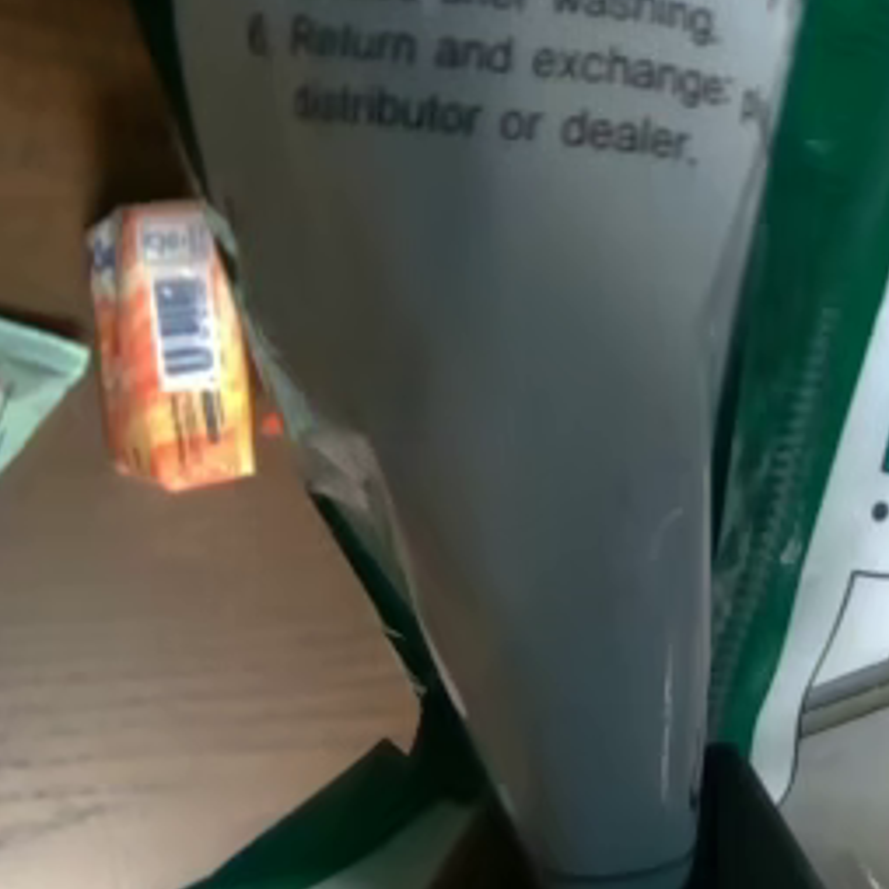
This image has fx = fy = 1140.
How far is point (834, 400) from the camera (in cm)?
9.0
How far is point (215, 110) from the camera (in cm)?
6.6
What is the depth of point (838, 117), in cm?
8.4
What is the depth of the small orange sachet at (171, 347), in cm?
29.9
